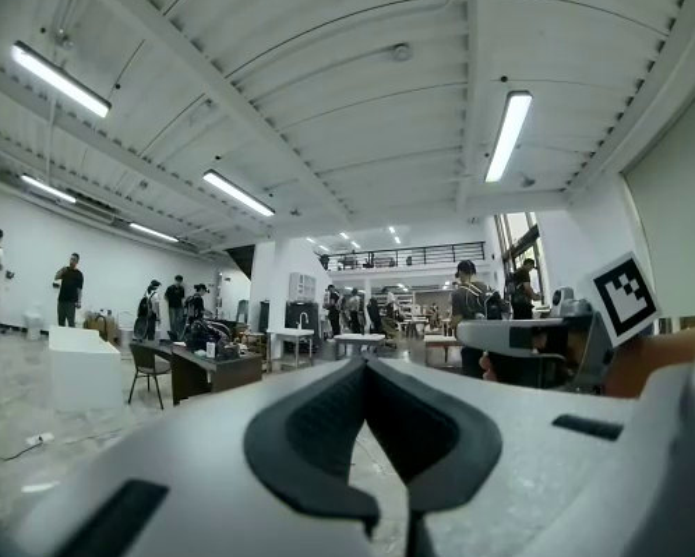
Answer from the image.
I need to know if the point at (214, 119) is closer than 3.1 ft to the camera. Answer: no
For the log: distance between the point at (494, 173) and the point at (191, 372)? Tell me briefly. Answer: That's roughly 12.3 ft.
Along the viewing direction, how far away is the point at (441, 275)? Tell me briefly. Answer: Roughly 16.6 ft.
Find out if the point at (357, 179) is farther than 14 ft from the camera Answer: no
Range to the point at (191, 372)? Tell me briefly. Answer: I'd estimate 5.8 ft.
